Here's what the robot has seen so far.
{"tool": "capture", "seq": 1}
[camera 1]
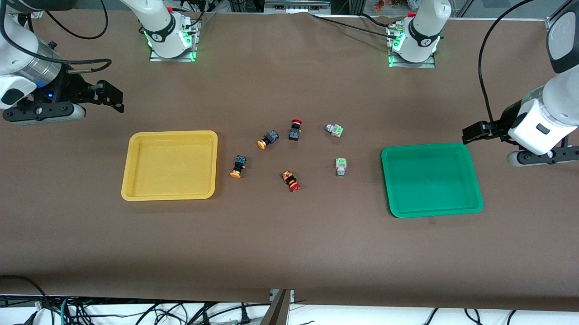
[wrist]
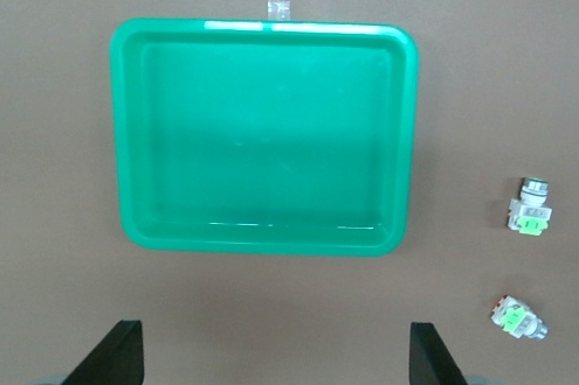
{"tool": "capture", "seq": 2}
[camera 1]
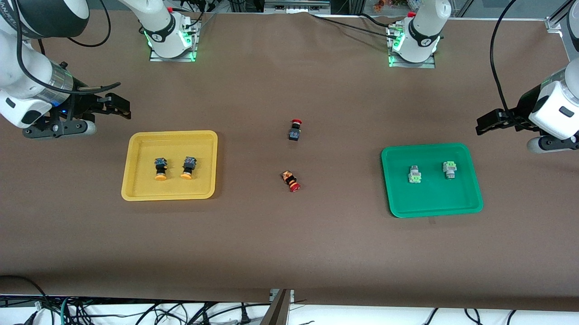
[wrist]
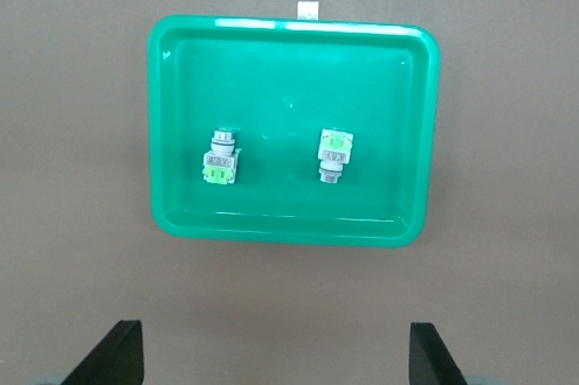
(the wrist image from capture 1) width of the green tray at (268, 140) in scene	0.332 metres
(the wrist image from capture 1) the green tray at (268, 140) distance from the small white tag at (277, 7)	0.151 metres
